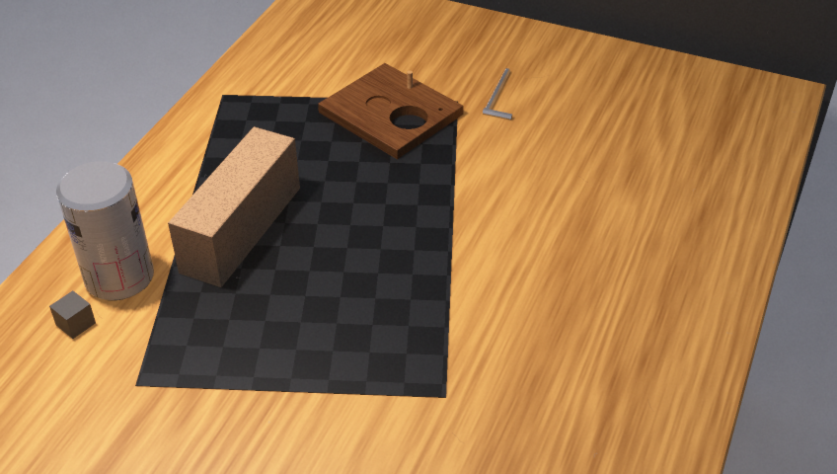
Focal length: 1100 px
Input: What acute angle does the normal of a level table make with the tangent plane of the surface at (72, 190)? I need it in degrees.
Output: 90
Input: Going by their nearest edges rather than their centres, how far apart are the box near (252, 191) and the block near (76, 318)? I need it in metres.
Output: 0.09
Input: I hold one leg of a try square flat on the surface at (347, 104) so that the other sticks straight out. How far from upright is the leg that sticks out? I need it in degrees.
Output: 0
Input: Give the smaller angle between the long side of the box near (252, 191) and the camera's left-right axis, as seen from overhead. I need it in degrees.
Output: 66
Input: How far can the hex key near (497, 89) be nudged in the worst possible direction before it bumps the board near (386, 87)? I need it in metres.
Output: 0.02
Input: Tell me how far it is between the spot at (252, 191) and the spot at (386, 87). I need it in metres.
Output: 0.27
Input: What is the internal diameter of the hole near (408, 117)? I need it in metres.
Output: 0.04
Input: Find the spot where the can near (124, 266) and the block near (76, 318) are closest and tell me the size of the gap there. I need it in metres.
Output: 0.02
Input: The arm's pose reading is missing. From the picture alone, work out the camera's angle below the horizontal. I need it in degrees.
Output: 44
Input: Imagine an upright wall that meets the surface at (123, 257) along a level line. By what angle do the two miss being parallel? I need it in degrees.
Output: 0
